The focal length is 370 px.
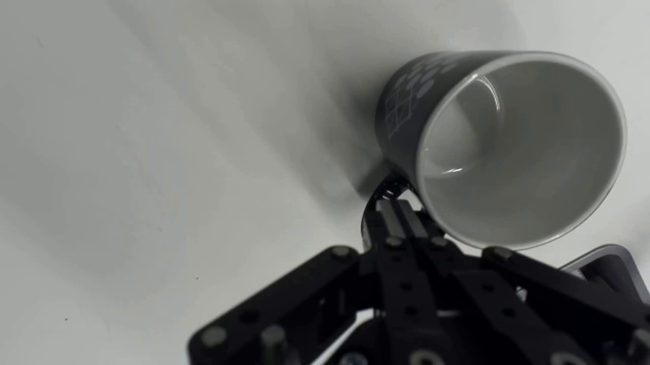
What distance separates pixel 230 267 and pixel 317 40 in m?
0.167

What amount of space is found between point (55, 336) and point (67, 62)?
20.8cm

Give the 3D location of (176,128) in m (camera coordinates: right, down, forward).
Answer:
(-0.095, -0.035, 0.238)

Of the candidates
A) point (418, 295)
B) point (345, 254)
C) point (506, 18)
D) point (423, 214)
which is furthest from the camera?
point (506, 18)

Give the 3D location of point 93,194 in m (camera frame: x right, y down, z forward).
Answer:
(-0.157, 0.008, 0.252)

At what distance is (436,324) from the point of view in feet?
0.275

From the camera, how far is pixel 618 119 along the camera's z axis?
0.162m

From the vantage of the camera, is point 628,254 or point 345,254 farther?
point 628,254

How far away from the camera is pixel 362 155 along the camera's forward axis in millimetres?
247

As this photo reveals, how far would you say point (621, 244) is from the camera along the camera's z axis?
0.898 feet

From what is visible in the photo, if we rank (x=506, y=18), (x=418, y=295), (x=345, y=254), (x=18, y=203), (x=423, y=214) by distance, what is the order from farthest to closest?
1. (x=18, y=203)
2. (x=506, y=18)
3. (x=423, y=214)
4. (x=345, y=254)
5. (x=418, y=295)

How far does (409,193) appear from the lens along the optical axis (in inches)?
9.94

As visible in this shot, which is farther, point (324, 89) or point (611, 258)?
point (611, 258)

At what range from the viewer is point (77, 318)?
0.926 feet

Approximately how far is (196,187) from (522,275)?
20.3 centimetres

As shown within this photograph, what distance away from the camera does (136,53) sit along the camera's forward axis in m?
0.223

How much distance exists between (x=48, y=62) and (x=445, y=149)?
25.1cm

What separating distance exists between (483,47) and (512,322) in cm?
18.9

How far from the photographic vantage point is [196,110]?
23.5 centimetres

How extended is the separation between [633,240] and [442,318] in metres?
0.266

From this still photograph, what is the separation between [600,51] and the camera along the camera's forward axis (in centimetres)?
22.9

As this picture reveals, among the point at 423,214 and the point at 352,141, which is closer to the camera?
the point at 423,214

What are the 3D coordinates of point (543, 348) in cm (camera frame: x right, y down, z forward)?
(4.4, 3.4, 7.6)
